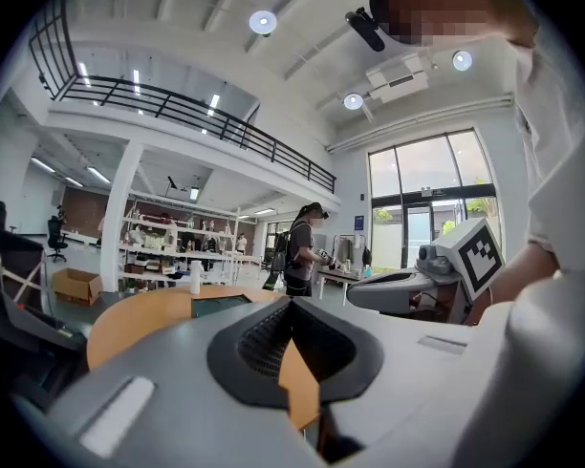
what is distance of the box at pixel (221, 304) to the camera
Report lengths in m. 0.53
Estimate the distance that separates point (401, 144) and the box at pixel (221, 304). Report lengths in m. 5.73
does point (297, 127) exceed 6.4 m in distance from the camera no
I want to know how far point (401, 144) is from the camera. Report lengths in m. 3.48
